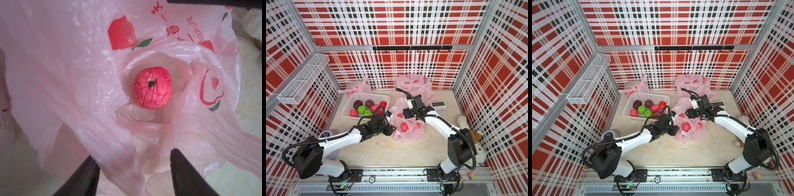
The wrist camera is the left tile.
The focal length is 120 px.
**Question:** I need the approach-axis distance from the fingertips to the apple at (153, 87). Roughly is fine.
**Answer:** 0.09 metres.

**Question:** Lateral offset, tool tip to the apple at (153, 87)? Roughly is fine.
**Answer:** Right: 0.03 metres.

